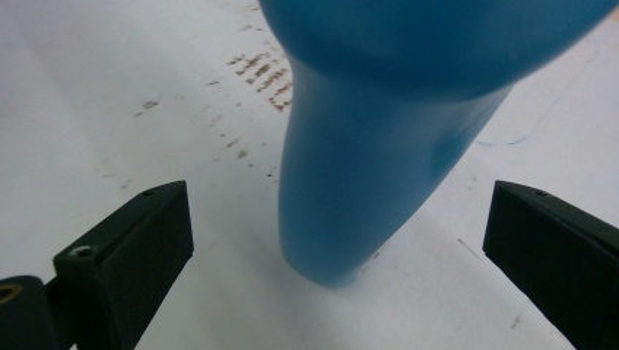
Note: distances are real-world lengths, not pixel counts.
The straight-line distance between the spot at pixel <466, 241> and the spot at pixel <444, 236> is 1.2 centimeters.
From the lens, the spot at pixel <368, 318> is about 15.2 centimeters away.
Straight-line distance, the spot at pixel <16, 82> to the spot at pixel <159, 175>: 13.0 centimeters.
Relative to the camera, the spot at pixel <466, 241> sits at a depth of 17.2 centimeters.
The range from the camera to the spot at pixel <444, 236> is 17.3 centimeters.
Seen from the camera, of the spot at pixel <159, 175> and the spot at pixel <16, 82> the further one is the spot at pixel <16, 82>.
